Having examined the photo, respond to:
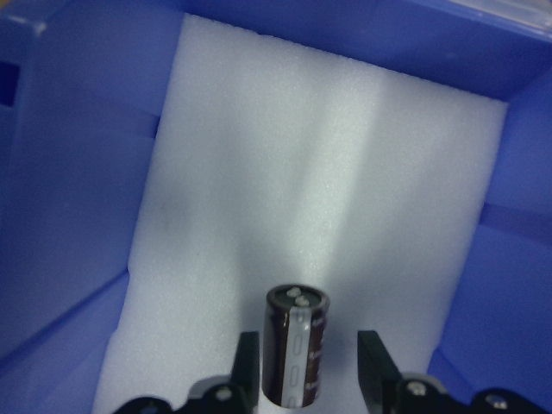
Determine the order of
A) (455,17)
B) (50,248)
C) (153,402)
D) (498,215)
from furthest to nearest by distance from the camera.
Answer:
(498,215) > (455,17) > (50,248) > (153,402)

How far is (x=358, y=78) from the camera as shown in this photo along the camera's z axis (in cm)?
20.1

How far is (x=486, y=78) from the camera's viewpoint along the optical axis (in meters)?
0.190

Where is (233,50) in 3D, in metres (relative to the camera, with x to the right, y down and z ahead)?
(-0.024, -0.076, 0.196)

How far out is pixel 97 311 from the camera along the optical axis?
0.176 m

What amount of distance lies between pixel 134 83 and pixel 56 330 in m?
0.098

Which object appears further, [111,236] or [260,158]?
[260,158]

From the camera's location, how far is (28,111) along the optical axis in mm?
100

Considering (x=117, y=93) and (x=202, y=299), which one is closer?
(x=117, y=93)

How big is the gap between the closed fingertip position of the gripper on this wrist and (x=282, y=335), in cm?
1.3

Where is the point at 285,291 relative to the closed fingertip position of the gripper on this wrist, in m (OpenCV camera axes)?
(-0.009, -0.019, 0.025)

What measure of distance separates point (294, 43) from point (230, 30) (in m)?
0.032

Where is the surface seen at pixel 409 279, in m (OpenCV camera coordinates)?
(0.069, 0.040, 0.214)

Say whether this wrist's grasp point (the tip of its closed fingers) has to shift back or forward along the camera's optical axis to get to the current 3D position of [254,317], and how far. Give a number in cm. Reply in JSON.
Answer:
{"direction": "forward", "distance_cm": 5.3}

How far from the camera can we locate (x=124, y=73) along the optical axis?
0.483 feet

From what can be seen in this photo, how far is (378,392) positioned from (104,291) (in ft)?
0.409

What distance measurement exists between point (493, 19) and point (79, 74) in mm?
153

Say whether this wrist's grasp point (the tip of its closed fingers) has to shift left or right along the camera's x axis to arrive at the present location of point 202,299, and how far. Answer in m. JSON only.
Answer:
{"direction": "left", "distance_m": 0.052}

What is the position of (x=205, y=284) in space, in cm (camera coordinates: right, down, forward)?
(-4.0, 4.2, 20.9)

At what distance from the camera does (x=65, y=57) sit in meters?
0.110

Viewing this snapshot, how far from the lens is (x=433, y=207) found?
0.209 metres

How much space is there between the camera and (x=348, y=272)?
0.213 m

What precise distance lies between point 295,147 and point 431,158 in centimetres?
7.1

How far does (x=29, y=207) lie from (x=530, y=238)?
188 millimetres

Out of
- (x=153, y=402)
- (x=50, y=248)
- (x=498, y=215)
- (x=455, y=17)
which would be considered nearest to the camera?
(x=153, y=402)

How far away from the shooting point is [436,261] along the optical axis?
0.212m

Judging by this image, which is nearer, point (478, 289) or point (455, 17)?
point (455, 17)
